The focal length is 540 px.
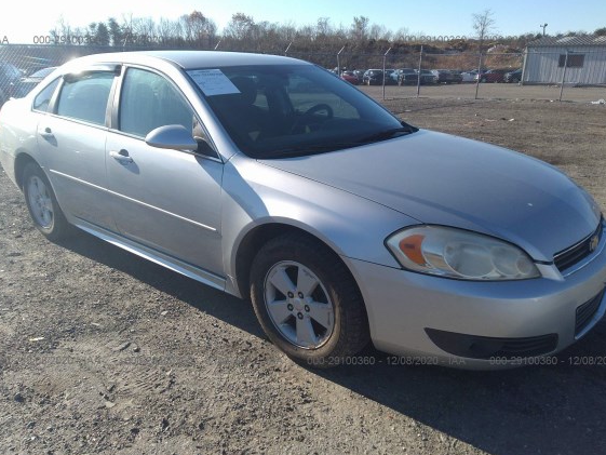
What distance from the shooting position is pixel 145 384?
9.47ft

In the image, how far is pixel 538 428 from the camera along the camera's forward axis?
8.16 ft

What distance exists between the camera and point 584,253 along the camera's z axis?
273 cm

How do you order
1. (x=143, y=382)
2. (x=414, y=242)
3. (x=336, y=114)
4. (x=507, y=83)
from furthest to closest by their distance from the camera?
1. (x=507, y=83)
2. (x=336, y=114)
3. (x=143, y=382)
4. (x=414, y=242)

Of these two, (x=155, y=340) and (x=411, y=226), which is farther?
(x=155, y=340)

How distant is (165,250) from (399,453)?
2.00 m

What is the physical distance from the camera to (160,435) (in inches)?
98.5

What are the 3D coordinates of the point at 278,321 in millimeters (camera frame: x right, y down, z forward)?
(-139, 526, 3031)

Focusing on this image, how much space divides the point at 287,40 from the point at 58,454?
55534 millimetres

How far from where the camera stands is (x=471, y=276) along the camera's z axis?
7.85 ft

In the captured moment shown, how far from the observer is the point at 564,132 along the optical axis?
37.1ft

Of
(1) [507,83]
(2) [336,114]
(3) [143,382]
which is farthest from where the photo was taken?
(1) [507,83]

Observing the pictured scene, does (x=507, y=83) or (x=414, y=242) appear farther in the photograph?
(x=507, y=83)

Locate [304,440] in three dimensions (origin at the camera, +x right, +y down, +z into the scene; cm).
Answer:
(0, 96, 245)

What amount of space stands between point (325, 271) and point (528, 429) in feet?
3.85

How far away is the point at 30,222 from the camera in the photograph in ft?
18.7

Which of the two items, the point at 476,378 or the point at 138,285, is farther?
the point at 138,285

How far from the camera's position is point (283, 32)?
62.1 metres

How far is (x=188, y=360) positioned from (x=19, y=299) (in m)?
1.62

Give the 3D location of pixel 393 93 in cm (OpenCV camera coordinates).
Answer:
(447, -660, 2673)

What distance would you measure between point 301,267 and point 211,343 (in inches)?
35.1

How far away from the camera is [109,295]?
3939mm

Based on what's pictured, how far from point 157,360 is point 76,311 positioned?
0.95 metres
